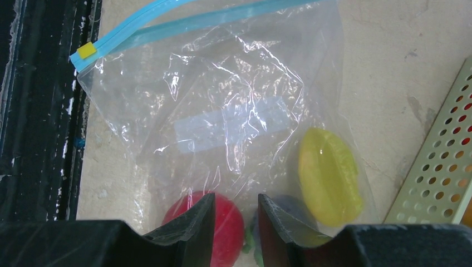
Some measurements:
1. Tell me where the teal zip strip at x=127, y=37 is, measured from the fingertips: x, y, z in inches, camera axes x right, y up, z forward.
(-3.7, 4.7, 2.2)
